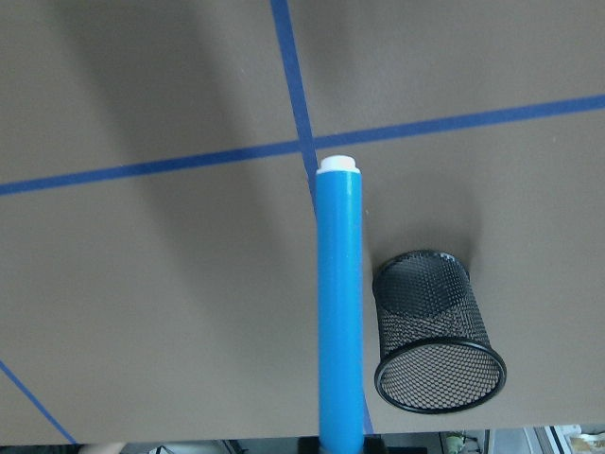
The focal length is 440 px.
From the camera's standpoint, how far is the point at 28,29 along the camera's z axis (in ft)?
0.920

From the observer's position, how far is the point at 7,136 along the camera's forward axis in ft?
1.079

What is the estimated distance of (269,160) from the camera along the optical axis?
325 mm

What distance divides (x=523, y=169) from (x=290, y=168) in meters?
0.169

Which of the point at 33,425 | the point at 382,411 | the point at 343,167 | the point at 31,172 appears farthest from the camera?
the point at 33,425

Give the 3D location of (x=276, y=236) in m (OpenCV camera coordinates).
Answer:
(-0.022, 0.010, 0.368)

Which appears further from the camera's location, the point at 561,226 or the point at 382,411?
the point at 382,411

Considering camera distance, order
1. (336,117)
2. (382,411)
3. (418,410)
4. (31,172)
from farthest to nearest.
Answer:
(382,411), (31,172), (418,410), (336,117)

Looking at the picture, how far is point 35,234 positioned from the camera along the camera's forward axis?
0.386 meters

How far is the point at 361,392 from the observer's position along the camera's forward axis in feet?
0.430

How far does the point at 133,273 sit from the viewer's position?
0.406 meters

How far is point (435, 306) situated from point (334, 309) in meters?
0.211

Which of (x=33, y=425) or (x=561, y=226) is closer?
(x=561, y=226)

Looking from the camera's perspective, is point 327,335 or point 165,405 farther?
point 165,405

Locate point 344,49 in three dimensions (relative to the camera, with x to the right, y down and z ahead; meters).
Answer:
(0.026, -0.111, 0.275)

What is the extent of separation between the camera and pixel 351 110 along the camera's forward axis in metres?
0.298

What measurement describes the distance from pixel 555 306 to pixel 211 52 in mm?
361

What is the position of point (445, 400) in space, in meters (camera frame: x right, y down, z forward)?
(0.107, 0.131, 0.325)

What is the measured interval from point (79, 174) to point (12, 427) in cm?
47.1

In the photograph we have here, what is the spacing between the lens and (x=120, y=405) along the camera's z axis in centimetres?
54.7

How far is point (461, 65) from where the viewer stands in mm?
275

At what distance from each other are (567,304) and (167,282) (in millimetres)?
366

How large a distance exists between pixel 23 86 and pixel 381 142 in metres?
0.255
